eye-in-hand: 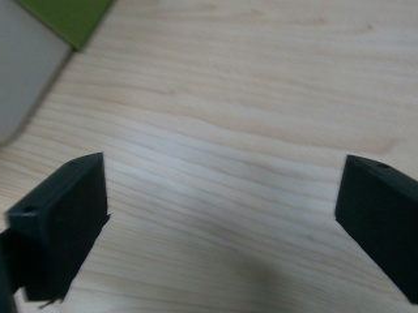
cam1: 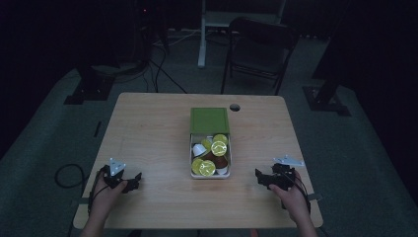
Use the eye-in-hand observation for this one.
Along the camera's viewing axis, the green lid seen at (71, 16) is 19cm out.
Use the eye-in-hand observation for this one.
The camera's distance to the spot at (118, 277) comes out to 13cm.
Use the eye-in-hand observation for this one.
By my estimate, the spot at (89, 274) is 13cm from the camera.
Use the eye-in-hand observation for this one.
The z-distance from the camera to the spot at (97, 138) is 17cm.
